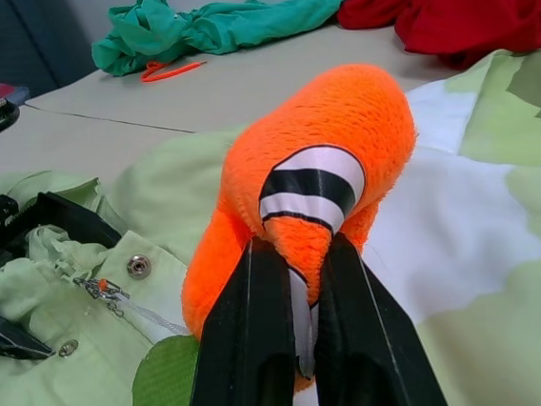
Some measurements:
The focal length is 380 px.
Q1. Can you tell how far the surface at (485, 124) is from the camera?
A1. 0.259 meters

Q2. Can you tell how far the surface at (333, 405) is from the camera?
A2. 0.065 meters

Q3. Can you tell how far the surface at (467, 270) is from the camera?
A3. 0.171 meters

